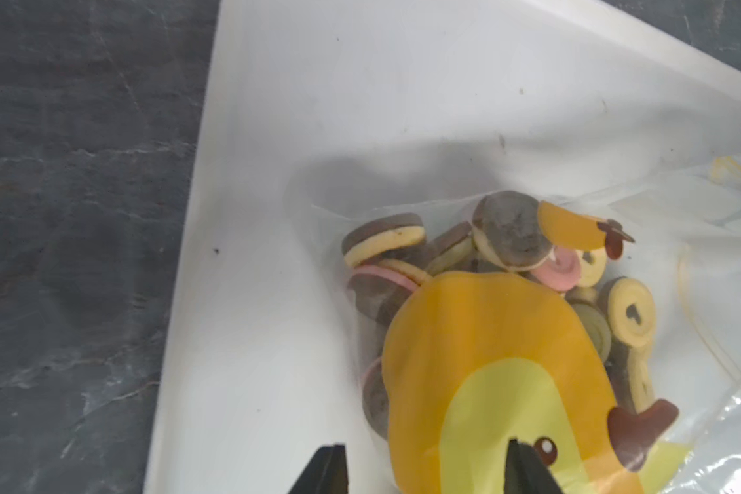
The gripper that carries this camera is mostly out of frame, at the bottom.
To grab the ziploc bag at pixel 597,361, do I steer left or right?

Right

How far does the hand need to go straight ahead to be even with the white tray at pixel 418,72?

~0.137 m

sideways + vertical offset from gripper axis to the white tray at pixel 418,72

0.002 m to the left / 0.056 m up

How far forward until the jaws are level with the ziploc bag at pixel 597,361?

~0.045 m

